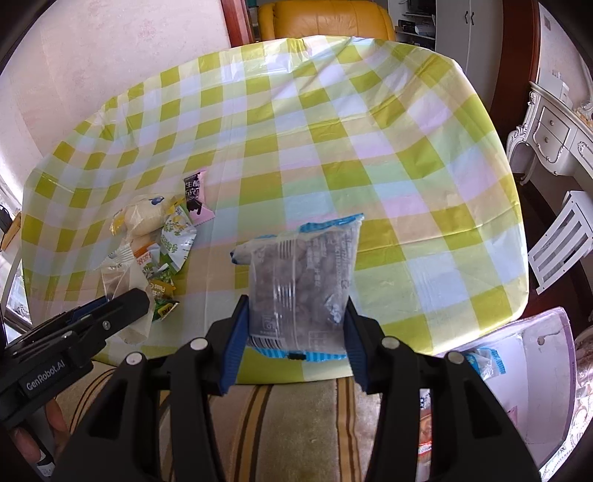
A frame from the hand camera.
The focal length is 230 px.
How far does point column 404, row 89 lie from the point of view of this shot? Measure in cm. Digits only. 27.8
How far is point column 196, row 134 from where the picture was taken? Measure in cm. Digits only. 41.0
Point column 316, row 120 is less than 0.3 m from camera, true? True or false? false
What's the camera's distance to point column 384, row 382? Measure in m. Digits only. 0.063
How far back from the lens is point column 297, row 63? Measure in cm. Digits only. 42.5
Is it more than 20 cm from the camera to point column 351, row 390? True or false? false
